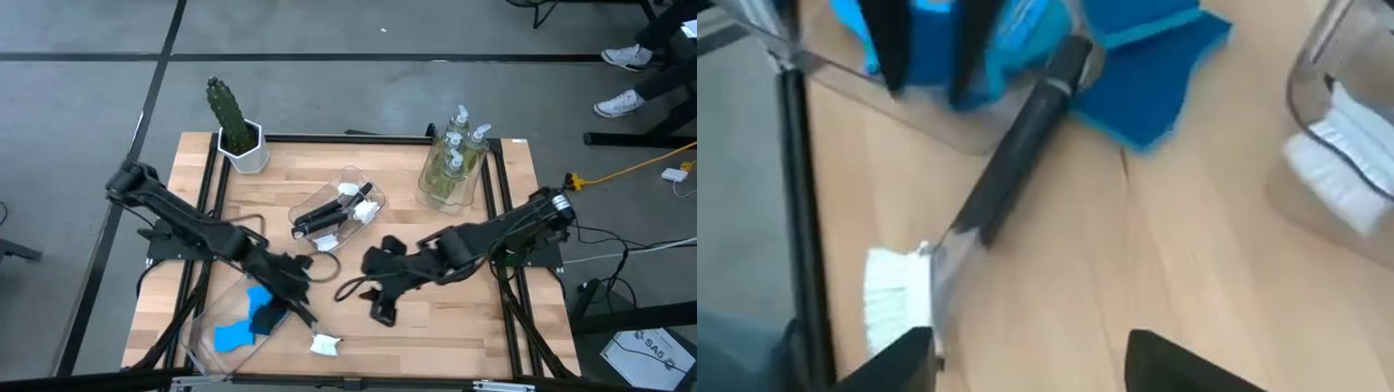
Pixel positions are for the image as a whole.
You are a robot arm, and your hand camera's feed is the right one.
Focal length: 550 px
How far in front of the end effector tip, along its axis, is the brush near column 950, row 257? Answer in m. 0.252 m.
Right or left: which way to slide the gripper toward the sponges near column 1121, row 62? Right.
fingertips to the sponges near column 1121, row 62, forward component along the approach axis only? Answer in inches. 12.0 in.
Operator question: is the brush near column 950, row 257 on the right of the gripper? No.
